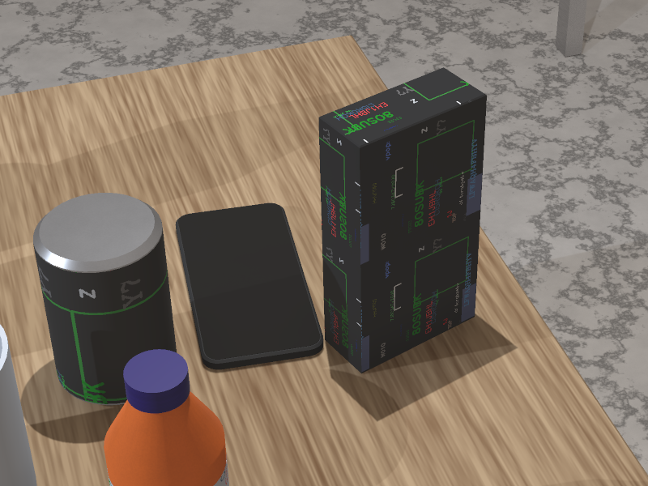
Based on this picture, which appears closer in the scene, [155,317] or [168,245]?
[155,317]

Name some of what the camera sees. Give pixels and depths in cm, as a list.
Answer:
- phone (247,287): 93.8 cm
- bottle (164,428): 66.9 cm

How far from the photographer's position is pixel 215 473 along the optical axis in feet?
2.260

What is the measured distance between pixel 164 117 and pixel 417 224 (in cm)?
34.2

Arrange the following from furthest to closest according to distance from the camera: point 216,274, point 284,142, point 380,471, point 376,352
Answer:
point 284,142 > point 216,274 > point 376,352 > point 380,471

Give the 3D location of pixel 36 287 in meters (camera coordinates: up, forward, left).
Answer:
(-0.030, 0.955, 0.191)

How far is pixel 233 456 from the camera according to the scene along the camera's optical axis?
2.718 feet

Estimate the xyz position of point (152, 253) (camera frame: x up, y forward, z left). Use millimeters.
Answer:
(-6, 814, 97)

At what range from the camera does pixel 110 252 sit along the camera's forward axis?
2.637 ft

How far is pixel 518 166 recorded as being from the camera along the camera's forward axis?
2283mm

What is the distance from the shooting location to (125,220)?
0.827 meters

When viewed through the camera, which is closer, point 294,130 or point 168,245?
point 168,245

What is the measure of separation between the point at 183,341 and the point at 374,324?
128 mm

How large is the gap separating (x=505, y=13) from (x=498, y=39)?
99 millimetres

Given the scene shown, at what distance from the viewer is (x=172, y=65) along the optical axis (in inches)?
100.76

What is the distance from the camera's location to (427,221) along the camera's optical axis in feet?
2.772

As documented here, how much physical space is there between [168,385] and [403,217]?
22.2cm

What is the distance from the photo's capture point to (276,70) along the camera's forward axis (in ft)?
3.847
